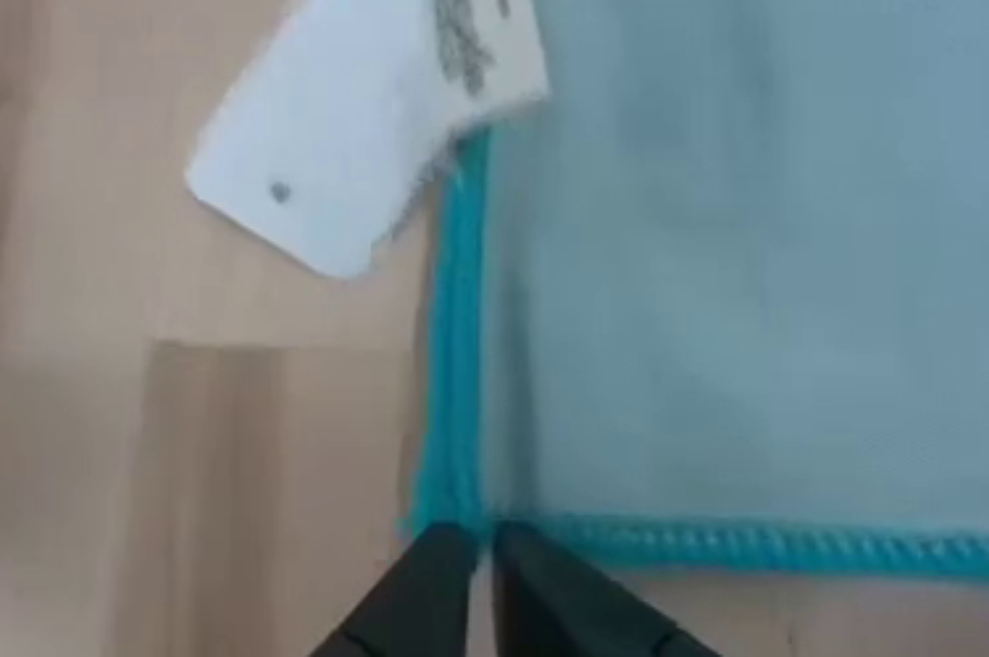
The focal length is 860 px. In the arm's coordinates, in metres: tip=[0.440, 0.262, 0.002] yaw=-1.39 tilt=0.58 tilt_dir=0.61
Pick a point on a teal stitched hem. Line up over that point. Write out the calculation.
Teal stitched hem: at (622, 542)
Going straight down, the gripper lands at: (484, 550)
Gap right in the image ≈ 0.019 m
Gap up in the image ≈ 0.002 m
Image right, in the arm's axes = (cos(yaw), sin(yaw)) = (cos(-1.39), sin(-1.39)) = (0.180, -0.984)
Image up, in the arm's axes = (-sin(yaw), cos(yaw)) = (0.984, 0.180)
Move = gap right × image right + gap up × image up = 0.019 × (0.180, -0.984) + 0.002 × (0.984, 0.180) = (0.005, -0.018) m
New position = tip + move = (0.440, 0.262) + (0.005, -0.018) = (0.445, 0.244) m
Length of the move = √(0.005² + (-0.018)²) = 0.019 m
Already lined up (within 0.02 m)? 0.019 < 0.02, so yes
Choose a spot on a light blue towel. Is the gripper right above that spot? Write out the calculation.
Light blue towel: at (832, 306)
Going straight down, the gripper lands at: (484, 550)
Gap right in the image ≈ 0.046 m
Gap up in the image ≈ 0.032 m
Image right, in the arm's axes = (cos(yaw), sin(yaw)) = (cos(-1.39), sin(-1.39)) = (0.180, -0.984)
Image up, in the arm's axes = (-sin(yaw), cos(yaw)) = (0.984, 0.180)
Move = gap right × image right + gap up × image up = 0.046 × (0.180, -0.984) + 0.032 × (0.984, 0.180) = (0.040, -0.040) m
New position = tip + move = (0.440, 0.262) + (0.040, -0.040) = (0.480, 0.222) m
Length of the move = √(0.040² + (-0.040)²) = 0.057 m
Lined up (within 0.02 m)? 0.057 ≥ 0.02, so no
